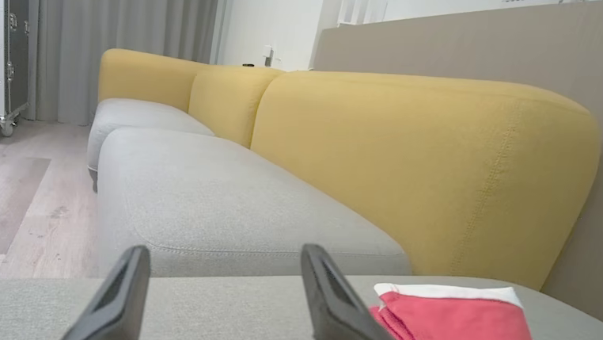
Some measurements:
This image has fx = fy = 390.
* **the spot at pixel (x=32, y=236)-the yellow backrest located at (x=427, y=162) closer to camera:** the yellow backrest located at (x=427, y=162)
* **the spot at pixel (x=602, y=126)-the spot at pixel (x=115, y=71) closer to camera:** the spot at pixel (x=602, y=126)
* **the spot at pixel (x=548, y=49)-the spot at pixel (x=81, y=70) closer to camera:** the spot at pixel (x=548, y=49)
* **the spot at pixel (x=168, y=243)-the spot at pixel (x=300, y=24) closer to camera:** the spot at pixel (x=168, y=243)
